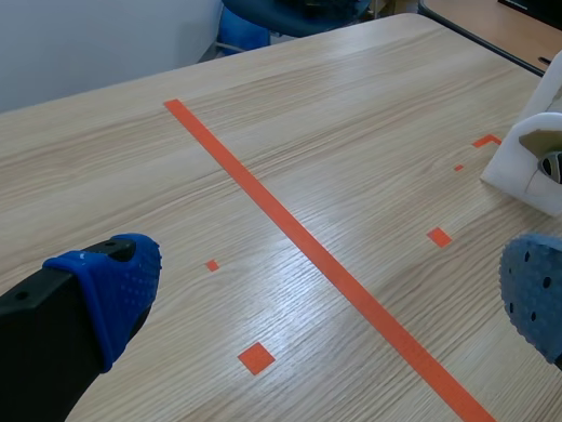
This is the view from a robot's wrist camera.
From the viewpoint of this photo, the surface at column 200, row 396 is 28.4 cm away.
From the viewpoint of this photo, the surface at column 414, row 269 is 37.7 cm away.
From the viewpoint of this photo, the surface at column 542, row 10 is 84.7 cm away.
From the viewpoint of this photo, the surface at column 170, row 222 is 38.8 cm away.
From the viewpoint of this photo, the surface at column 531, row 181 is 43.9 cm away.
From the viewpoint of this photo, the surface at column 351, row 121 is 52.7 cm away.
